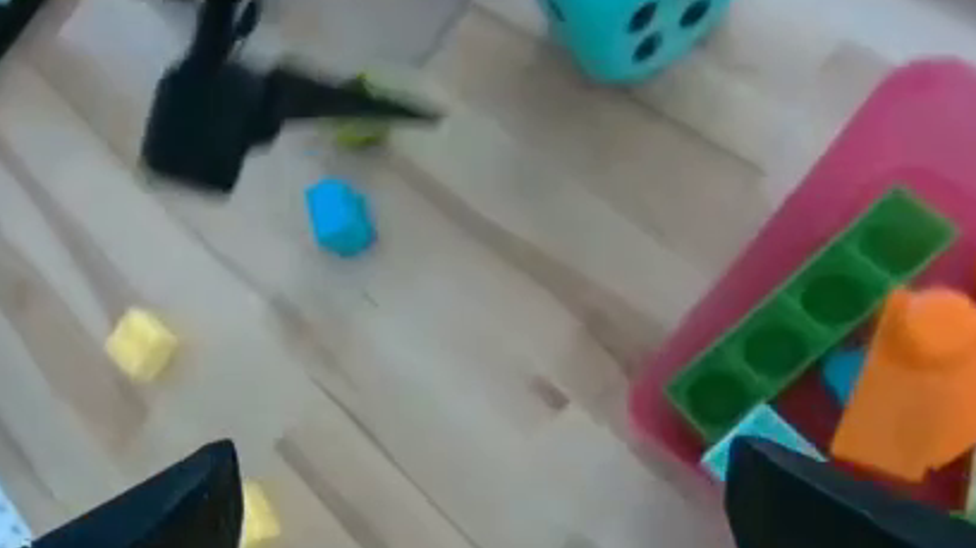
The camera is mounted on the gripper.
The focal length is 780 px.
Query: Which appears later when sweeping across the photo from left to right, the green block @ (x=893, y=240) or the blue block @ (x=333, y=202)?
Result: the green block
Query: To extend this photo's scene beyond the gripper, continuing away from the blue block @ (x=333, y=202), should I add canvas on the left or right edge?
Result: right
